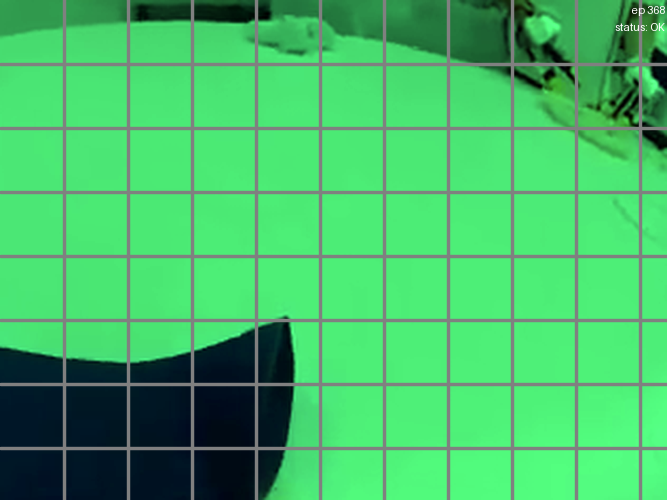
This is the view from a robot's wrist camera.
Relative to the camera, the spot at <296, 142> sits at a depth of 37 cm.
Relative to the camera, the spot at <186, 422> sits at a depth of 13 cm.
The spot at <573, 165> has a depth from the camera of 55 cm.
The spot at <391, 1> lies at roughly 93 cm from the camera.
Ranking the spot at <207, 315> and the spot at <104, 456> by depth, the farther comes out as the spot at <207, 315>.
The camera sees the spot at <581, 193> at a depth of 47 cm.
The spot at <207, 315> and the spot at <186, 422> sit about 8 cm from each other.
